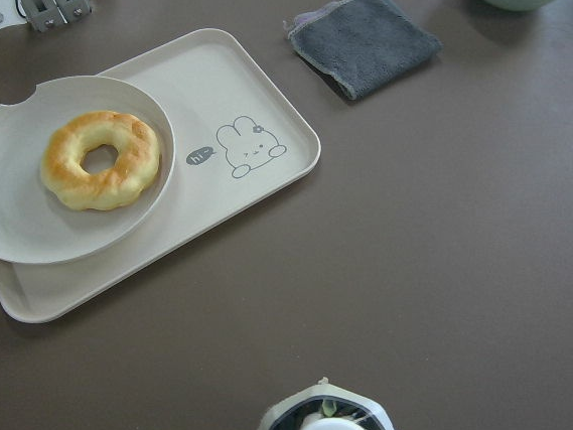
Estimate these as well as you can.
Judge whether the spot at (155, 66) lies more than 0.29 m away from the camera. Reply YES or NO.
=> YES
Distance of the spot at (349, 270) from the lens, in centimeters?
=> Around 40.0 cm.
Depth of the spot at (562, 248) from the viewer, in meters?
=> 0.404 m or so.
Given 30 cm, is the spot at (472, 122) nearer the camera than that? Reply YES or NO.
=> NO
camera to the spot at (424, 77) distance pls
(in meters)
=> About 0.496 m from the camera.
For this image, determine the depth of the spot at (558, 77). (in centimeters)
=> Somewhere near 49.2 cm.
